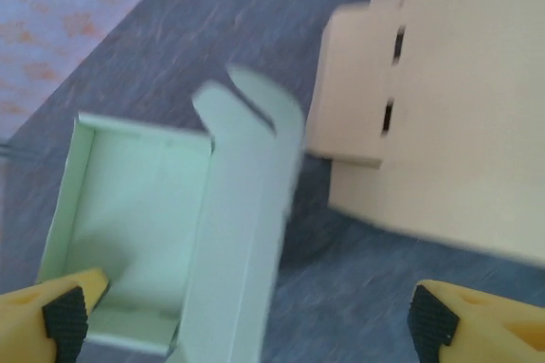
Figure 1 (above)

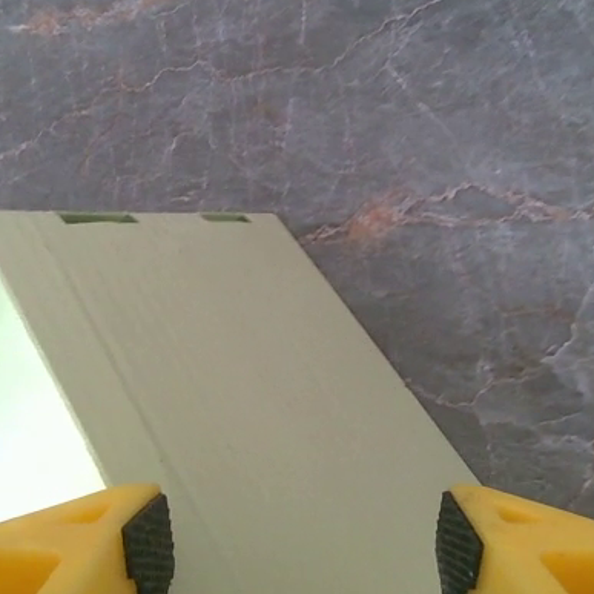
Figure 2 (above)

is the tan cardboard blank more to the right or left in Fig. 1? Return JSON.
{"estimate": "right"}
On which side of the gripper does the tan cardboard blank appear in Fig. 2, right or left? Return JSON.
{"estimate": "left"}
